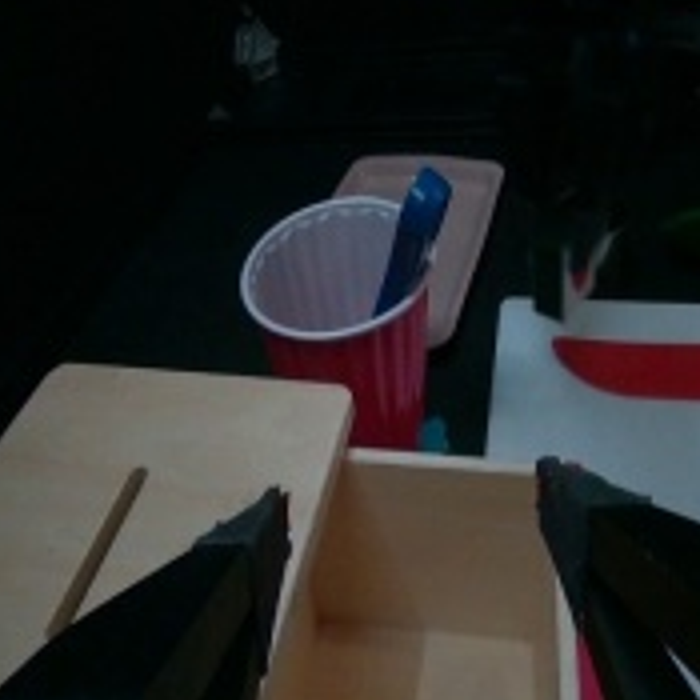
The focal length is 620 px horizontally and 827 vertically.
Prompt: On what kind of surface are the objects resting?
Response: A dark surface

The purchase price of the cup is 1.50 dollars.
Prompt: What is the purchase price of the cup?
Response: 1.50 dollars

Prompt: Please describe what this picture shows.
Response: A dimly lit view from a gripper shows an open wooden box with a sliding lid, a cup holding a blue object, a pinkish tray, and a white board with a red object on it.

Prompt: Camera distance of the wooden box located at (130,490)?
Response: Estimated at 227 mm.

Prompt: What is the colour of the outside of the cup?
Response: The outside of the cup is red.

